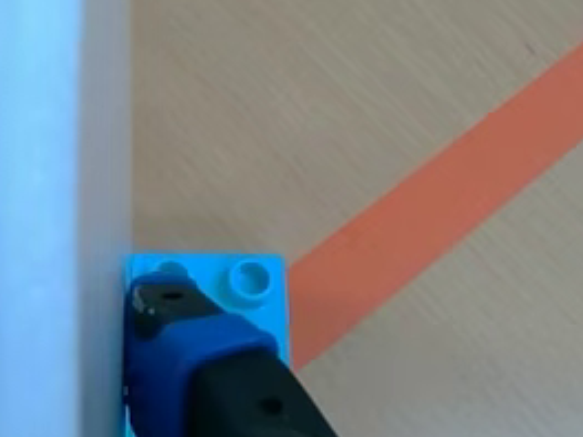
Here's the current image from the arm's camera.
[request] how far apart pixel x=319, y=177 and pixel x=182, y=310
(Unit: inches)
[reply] They're about 4.3 in apart.
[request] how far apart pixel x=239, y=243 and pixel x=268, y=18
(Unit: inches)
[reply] They're about 2.8 in apart.
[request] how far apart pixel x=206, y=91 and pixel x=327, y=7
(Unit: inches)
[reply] They're about 1.8 in apart.
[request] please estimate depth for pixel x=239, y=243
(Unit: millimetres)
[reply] Around 206 mm.
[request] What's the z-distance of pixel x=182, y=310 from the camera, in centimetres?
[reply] The camera is 11.5 cm from pixel x=182, y=310.
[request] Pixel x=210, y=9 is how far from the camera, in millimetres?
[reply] About 240 mm from the camera.
